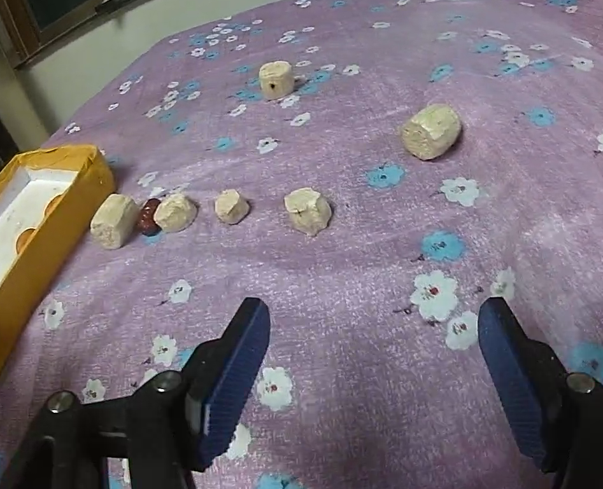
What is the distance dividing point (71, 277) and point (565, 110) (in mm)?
387

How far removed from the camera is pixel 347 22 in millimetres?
451

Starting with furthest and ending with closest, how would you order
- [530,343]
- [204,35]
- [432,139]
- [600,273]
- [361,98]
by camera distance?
[204,35]
[361,98]
[432,139]
[600,273]
[530,343]

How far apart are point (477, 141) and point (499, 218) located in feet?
0.199

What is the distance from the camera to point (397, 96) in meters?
0.290

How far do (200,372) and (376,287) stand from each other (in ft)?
0.379

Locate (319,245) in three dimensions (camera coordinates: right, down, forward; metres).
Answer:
(0.010, 0.001, 0.215)

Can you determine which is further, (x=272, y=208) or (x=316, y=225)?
(x=272, y=208)

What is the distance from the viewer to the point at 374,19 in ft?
1.429

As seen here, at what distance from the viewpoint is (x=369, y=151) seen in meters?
0.253

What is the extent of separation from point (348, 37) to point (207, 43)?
0.835 ft

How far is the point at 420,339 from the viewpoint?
16.0 centimetres

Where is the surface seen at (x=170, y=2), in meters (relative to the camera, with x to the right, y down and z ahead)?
(-0.542, -0.888, 1.225)

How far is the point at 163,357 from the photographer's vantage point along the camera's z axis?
0.196 m

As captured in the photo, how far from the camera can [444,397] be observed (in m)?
0.138

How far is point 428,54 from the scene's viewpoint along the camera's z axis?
31.5 centimetres

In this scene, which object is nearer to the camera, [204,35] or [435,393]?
[435,393]

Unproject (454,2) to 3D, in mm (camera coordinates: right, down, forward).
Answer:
(183, -306, 397)

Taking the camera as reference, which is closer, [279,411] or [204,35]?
[279,411]

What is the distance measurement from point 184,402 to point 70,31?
1939 millimetres

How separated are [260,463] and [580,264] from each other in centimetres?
16.2

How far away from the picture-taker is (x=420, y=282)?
17.8cm

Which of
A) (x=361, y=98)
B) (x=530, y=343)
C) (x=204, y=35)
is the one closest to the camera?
(x=530, y=343)
